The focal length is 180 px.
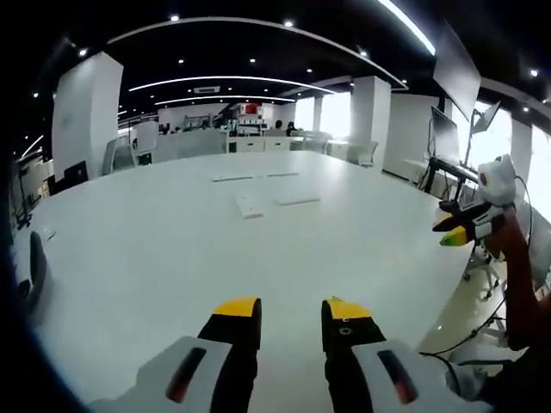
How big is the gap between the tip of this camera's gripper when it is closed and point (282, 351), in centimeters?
7.4

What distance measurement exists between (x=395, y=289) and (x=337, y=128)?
547.9 cm

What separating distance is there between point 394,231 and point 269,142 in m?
2.340

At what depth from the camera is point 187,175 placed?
2.030 feet

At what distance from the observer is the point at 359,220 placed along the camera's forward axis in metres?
0.364

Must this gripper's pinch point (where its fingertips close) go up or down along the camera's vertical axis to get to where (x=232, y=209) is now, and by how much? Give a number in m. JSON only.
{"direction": "up", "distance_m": 0.061}

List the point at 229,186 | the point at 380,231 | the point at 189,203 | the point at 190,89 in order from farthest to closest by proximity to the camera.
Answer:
the point at 190,89
the point at 229,186
the point at 189,203
the point at 380,231

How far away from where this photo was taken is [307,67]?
3413 millimetres

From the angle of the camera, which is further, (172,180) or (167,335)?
(172,180)

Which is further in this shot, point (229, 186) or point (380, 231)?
point (229, 186)

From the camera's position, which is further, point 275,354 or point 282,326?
point 282,326

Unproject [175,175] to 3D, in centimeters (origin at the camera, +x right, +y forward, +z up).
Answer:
(-45.2, 62.3, 15.9)

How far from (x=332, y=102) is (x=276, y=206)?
5.809m

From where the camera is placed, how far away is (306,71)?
3.680 metres

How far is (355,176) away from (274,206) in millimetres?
459

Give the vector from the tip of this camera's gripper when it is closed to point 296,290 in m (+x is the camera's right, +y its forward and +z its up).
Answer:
(0.014, 0.074, -0.039)

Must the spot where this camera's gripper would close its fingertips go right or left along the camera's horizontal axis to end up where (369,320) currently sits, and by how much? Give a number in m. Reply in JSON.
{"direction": "right", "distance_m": 0.044}

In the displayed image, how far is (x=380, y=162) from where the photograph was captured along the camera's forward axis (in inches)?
150.15

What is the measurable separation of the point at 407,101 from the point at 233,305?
552.4cm

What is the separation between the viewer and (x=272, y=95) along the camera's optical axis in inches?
217.17

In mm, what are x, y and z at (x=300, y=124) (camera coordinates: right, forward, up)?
(469, 5725, 3119)

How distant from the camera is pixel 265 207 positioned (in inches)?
15.46

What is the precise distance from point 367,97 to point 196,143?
3973 mm

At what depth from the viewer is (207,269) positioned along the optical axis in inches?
8.51

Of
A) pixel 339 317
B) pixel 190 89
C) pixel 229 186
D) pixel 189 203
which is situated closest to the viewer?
pixel 339 317

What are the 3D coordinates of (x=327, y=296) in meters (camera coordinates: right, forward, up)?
(0.048, 0.191, -0.095)

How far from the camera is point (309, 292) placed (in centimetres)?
19.6
